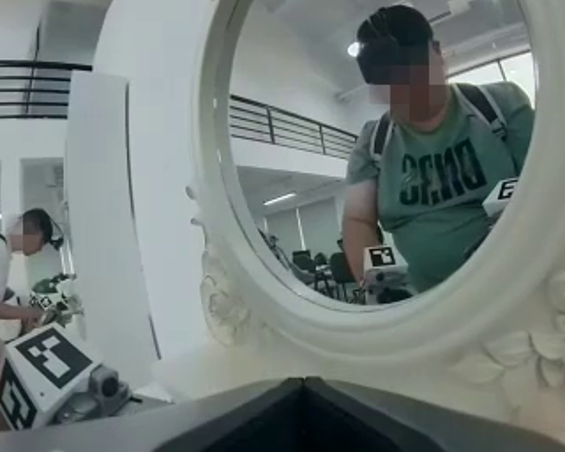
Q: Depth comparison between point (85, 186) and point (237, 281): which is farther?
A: Point (85, 186) is the farther one.
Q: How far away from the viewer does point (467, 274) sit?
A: I'd estimate 18.1 cm.
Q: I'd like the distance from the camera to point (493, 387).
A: Looks like 16.1 cm.
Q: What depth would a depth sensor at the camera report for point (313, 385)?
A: Looks like 9.3 cm.
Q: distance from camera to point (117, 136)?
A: It's about 101.9 cm away.
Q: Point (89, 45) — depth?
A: 308.7 cm or so.
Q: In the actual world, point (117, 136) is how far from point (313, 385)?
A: It comes to 124.3 cm.
